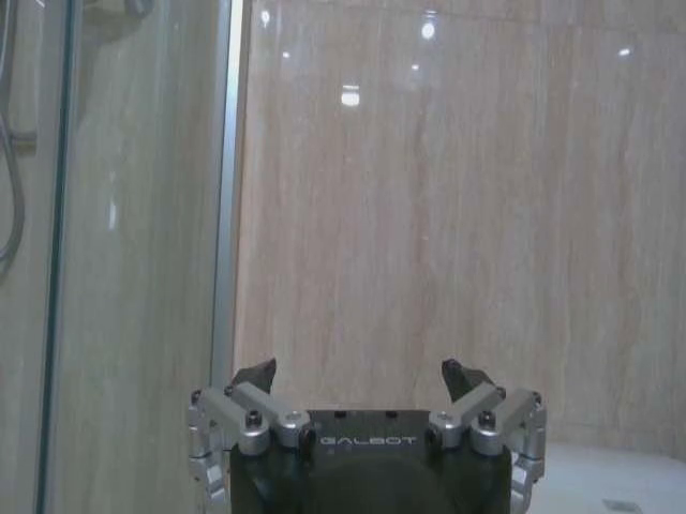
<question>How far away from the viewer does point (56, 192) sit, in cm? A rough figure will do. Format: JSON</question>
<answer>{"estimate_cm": 29}</answer>
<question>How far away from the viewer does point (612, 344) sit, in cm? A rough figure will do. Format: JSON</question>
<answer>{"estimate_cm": 67}</answer>
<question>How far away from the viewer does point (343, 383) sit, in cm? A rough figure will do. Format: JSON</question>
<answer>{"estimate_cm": 67}</answer>
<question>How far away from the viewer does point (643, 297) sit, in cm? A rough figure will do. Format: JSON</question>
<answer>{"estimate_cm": 67}</answer>
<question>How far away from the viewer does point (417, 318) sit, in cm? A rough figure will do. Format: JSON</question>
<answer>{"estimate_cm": 68}</answer>
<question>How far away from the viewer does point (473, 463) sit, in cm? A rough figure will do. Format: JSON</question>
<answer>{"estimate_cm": 12}</answer>
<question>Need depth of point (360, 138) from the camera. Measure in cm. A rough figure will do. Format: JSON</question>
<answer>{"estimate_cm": 69}</answer>
